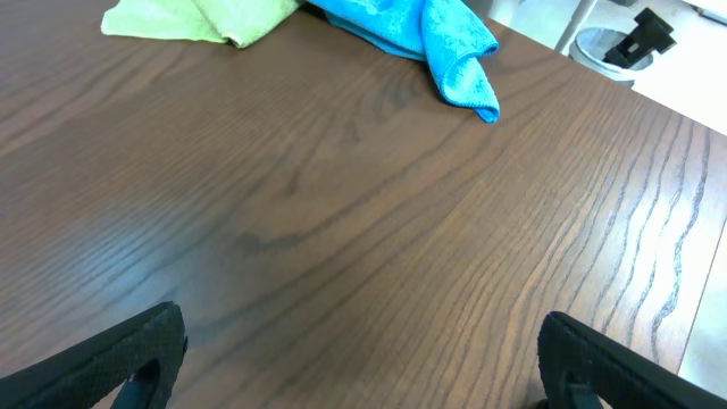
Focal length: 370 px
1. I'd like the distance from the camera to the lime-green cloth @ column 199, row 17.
38.3 centimeters.
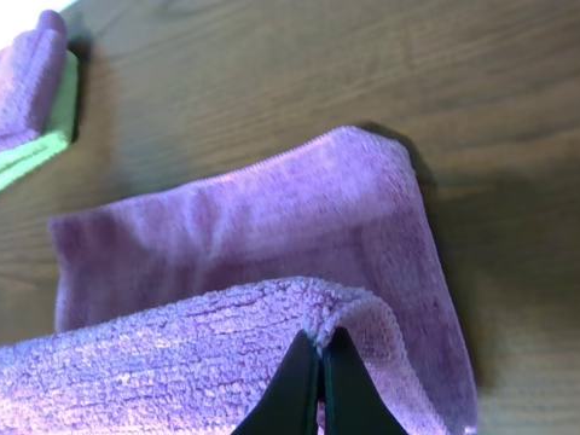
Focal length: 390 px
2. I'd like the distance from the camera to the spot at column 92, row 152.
36.8 centimeters.
